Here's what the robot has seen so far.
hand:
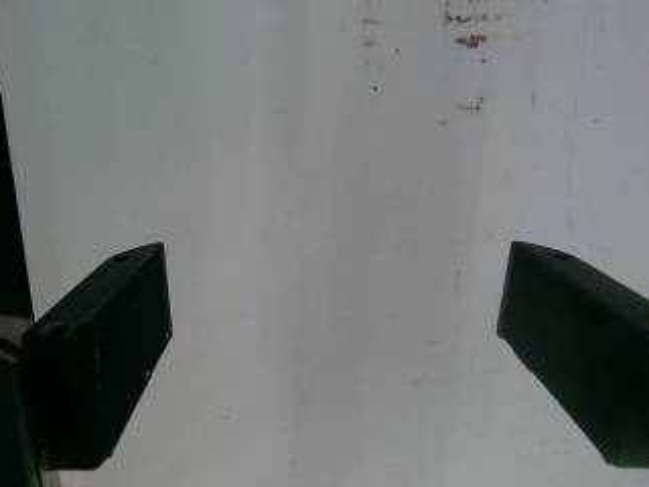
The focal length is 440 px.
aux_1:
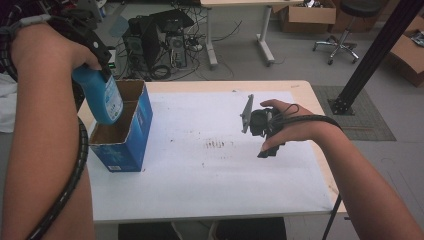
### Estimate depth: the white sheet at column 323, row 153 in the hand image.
Its depth is about 23.3 cm.

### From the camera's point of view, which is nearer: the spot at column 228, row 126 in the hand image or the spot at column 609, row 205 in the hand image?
The spot at column 228, row 126 in the hand image.

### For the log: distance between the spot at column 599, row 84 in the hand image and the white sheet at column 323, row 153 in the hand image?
About 15.6 cm, straight-line.

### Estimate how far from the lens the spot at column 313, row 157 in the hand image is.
23.2 cm from the camera.

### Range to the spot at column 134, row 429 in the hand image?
Maybe 24.8 cm.

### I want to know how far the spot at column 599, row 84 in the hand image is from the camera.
24.8 cm.

